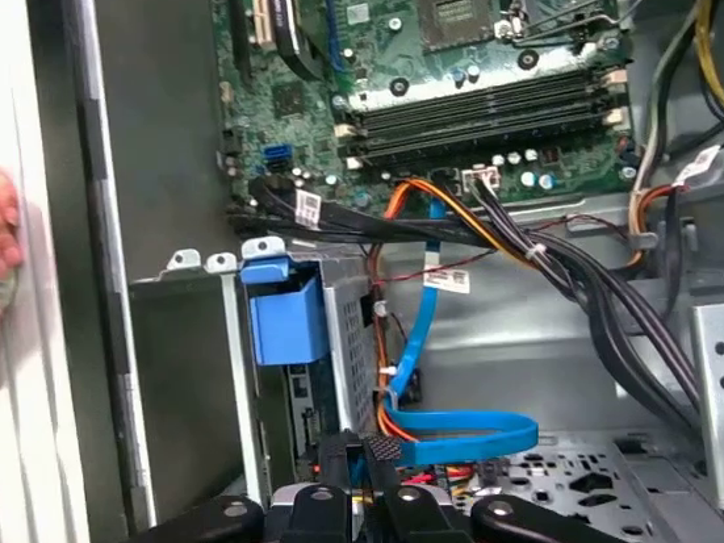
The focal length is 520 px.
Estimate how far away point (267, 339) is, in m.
0.197
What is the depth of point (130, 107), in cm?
23.1
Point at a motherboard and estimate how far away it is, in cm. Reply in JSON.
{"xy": [383, 62], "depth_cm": 32.4}
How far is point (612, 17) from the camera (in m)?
0.284
